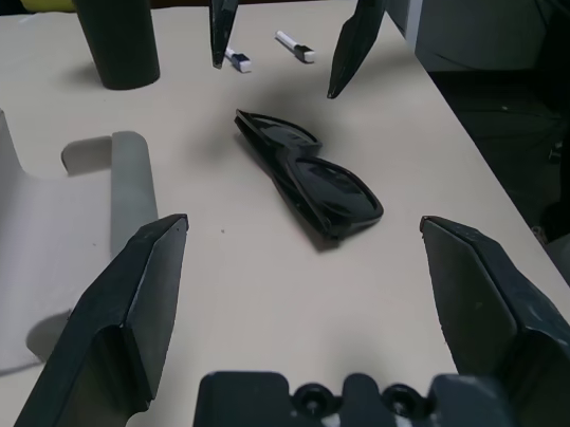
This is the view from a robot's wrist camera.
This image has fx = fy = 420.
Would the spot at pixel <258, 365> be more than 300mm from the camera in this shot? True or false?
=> false
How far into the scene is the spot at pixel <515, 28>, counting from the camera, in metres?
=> 2.056m
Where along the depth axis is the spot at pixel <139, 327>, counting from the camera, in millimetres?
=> 84mm
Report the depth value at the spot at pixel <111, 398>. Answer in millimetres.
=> 80mm
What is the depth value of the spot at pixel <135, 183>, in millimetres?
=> 234mm
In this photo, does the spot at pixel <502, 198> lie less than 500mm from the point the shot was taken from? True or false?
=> true
